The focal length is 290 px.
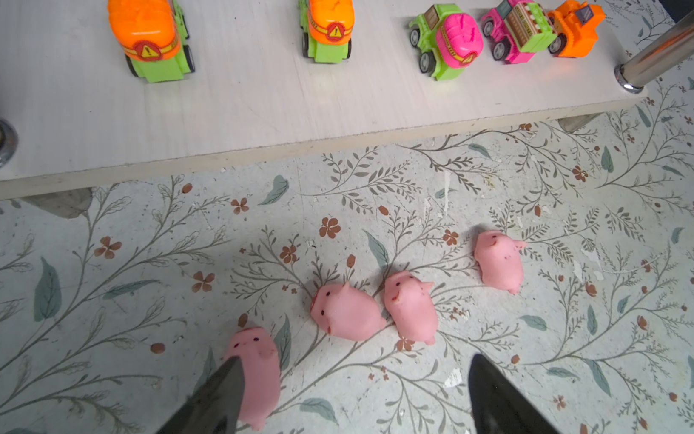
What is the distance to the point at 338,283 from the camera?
0.701 ft

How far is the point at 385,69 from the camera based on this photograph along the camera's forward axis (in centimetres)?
19.7

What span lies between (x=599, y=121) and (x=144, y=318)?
1.579ft

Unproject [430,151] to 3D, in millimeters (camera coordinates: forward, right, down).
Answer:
(266, 80, -58)

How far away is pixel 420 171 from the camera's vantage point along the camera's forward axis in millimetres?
257

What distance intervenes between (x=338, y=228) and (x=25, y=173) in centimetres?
16.9

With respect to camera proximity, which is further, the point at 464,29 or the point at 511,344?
the point at 511,344

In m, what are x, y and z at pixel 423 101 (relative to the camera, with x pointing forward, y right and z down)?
(0.196, 0.054, -0.076)

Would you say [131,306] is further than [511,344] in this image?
No

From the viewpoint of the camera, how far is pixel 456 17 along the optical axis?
0.581 feet

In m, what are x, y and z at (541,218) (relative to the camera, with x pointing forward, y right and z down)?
(0.271, 0.188, 0.001)

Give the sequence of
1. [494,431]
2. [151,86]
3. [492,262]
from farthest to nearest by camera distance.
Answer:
1. [492,262]
2. [151,86]
3. [494,431]

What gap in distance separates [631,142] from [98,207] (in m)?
0.53

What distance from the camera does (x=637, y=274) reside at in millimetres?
275

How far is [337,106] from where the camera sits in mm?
180

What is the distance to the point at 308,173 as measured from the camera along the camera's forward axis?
0.769ft

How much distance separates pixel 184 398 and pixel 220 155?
136mm

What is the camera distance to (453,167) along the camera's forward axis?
0.873 ft

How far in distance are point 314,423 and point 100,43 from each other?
0.24 meters

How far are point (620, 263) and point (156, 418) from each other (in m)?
0.40

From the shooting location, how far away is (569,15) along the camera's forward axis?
0.753 feet

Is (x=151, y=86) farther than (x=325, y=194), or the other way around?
(x=325, y=194)

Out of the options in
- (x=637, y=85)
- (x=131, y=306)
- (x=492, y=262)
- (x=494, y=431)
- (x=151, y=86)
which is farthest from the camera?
(x=637, y=85)
